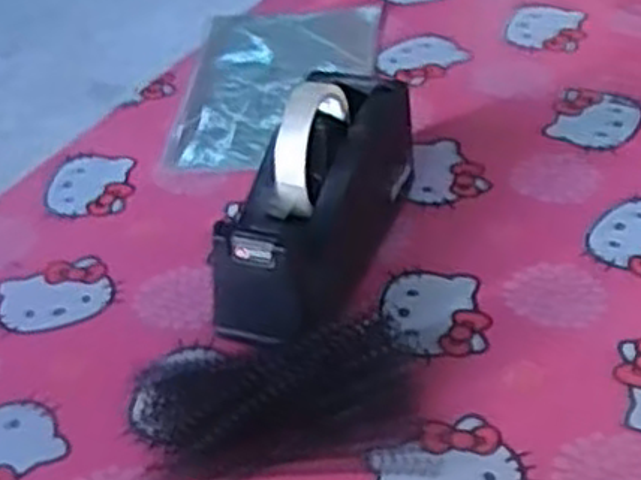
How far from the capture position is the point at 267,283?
61.9 cm

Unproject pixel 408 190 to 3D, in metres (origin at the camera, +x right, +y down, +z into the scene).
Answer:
(0.068, -0.038, 0.780)

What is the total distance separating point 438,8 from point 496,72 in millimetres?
141

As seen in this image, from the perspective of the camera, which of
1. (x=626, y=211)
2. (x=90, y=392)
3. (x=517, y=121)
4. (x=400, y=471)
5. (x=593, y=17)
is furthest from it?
(x=593, y=17)

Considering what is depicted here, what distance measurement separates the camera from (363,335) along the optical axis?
2.025 ft

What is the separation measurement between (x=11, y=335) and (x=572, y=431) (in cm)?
38.8

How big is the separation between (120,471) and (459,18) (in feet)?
1.938

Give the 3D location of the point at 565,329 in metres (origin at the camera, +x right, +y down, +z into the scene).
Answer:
(0.160, 0.059, 0.649)

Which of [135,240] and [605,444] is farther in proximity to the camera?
[135,240]

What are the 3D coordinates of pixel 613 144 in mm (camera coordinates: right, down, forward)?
(235, -76, 805)

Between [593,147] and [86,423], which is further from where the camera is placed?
[593,147]

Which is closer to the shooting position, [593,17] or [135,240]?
[135,240]

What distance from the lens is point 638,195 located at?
75.5 centimetres

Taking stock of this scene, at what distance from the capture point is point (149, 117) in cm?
90.8

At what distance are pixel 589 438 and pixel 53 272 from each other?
1.325 feet

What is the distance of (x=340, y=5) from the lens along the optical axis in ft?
3.368

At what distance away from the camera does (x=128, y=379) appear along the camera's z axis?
654 millimetres

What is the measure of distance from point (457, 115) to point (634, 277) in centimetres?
23.6

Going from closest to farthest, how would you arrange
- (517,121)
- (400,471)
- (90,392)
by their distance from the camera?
(400,471), (90,392), (517,121)

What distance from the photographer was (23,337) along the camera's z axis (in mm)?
705

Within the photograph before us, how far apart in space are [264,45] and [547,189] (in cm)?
31.6

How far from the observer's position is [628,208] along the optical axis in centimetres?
74.1

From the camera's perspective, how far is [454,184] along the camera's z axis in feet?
2.565
